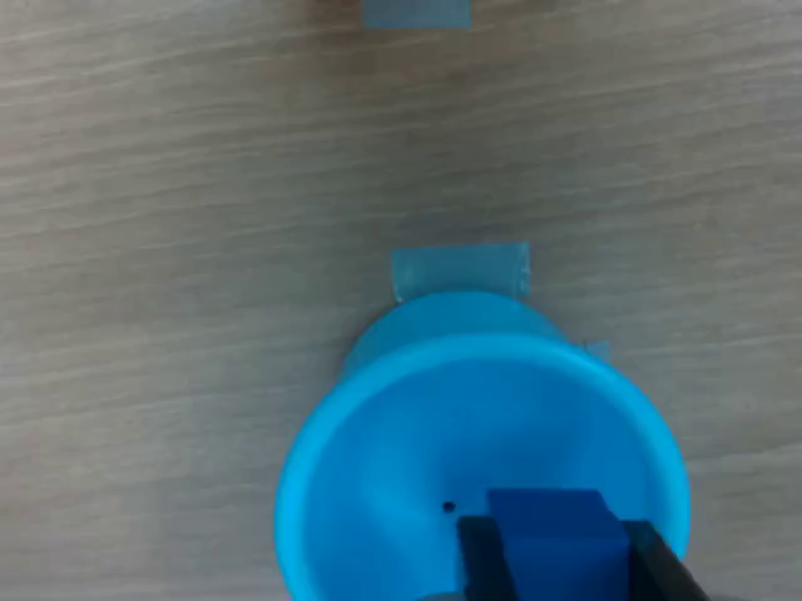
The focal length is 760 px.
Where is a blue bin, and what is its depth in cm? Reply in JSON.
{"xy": [464, 397], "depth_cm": 25.4}
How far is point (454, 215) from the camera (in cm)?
24.0
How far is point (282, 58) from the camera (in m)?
0.228
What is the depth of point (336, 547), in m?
0.218
